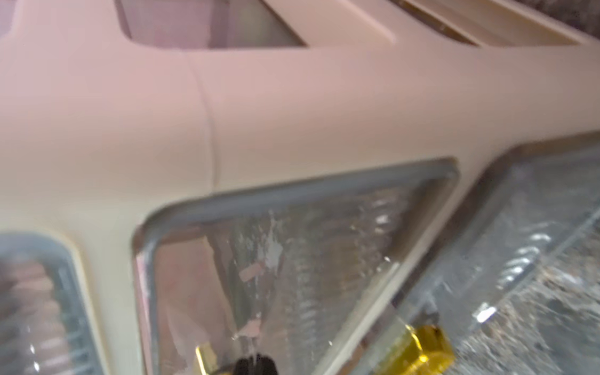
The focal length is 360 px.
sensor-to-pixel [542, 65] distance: 0.09 m
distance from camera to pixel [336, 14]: 0.09 m
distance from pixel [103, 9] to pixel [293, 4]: 0.06 m
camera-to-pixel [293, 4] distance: 0.11 m
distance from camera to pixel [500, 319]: 0.18 m
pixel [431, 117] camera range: 0.07 m
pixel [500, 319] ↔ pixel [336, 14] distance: 0.16 m
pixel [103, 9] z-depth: 0.06 m
